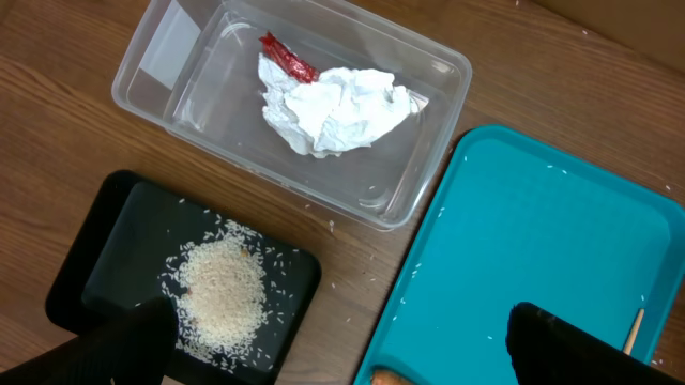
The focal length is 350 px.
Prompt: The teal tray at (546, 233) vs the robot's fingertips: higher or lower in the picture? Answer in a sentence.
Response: The teal tray at (546, 233) is higher in the picture.

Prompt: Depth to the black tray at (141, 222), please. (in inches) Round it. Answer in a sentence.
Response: The camera is 17 inches from the black tray at (141, 222).

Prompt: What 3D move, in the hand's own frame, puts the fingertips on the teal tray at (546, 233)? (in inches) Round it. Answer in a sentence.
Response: Using the gripper's own axes, the move from the fingertips to the teal tray at (546, 233) is 10 inches to the right, 6 inches down and 11 inches forward.

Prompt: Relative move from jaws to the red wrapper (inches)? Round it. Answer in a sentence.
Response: Shift 2 inches to the left, 1 inch up and 14 inches forward.

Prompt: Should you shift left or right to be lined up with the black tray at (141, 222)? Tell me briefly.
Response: Left, judging by the image.

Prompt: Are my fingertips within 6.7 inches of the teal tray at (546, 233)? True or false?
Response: false

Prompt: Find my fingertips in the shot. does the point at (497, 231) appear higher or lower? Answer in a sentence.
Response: The point at (497, 231) is higher in the shot.

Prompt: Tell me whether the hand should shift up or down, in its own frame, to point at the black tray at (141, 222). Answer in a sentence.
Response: To aim directly at the black tray at (141, 222), the end effector must shift, in its own frame, down.

